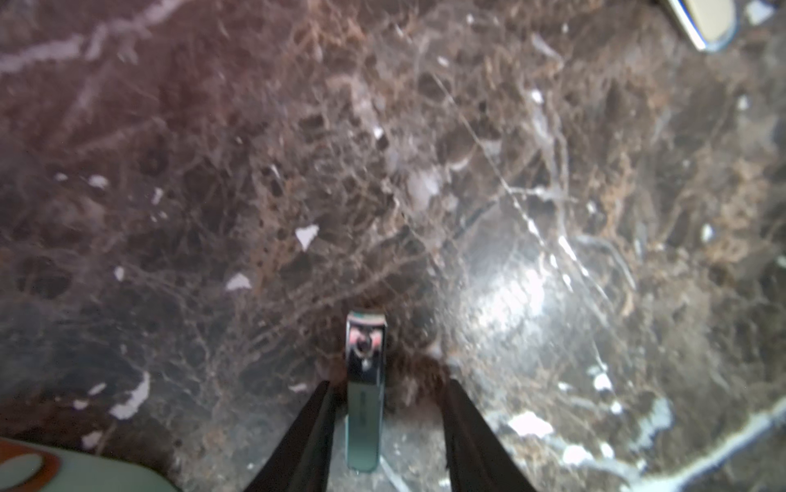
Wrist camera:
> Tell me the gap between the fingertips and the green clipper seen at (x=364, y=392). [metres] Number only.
0.01
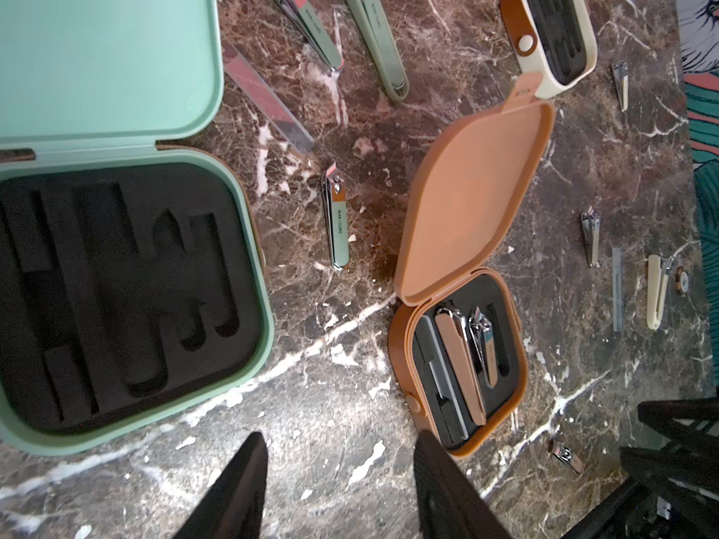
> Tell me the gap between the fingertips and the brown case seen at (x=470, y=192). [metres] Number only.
0.14
